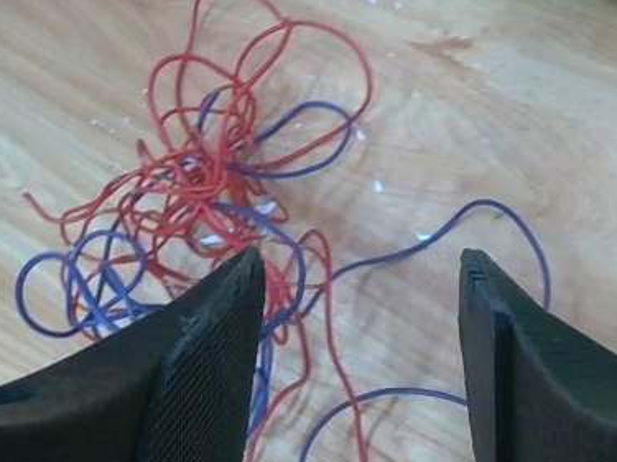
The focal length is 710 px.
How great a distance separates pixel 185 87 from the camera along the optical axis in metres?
0.29

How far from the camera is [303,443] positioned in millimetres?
245

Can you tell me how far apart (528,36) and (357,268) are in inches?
4.03

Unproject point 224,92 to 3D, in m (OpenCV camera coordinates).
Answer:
(-0.032, -0.055, 0.280)

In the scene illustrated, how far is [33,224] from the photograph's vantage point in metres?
0.30

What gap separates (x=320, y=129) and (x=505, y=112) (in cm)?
6.9

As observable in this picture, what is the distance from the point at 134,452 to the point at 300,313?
17.6 centimetres

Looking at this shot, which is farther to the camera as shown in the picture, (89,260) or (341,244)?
(89,260)

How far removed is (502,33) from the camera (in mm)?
245

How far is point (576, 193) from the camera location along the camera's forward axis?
0.739 feet

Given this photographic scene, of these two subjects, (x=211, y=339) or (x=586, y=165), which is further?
(x=586, y=165)

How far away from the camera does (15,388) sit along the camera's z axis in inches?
3.28

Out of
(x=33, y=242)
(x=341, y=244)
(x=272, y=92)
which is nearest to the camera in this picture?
(x=341, y=244)

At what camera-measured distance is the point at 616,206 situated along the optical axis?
8.67 inches

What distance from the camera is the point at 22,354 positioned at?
29.3 centimetres

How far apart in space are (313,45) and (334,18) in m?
0.01

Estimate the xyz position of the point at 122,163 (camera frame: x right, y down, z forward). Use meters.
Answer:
(-0.074, -0.028, 0.293)

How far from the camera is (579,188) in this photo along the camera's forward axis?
0.23m

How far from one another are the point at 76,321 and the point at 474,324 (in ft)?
0.66

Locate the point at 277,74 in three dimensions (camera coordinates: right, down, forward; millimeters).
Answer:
(-12, -61, 275)

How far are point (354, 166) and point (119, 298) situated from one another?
0.10m

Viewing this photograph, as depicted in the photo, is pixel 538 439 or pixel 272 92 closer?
pixel 538 439

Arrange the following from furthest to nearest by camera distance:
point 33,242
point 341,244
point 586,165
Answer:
point 33,242 → point 341,244 → point 586,165
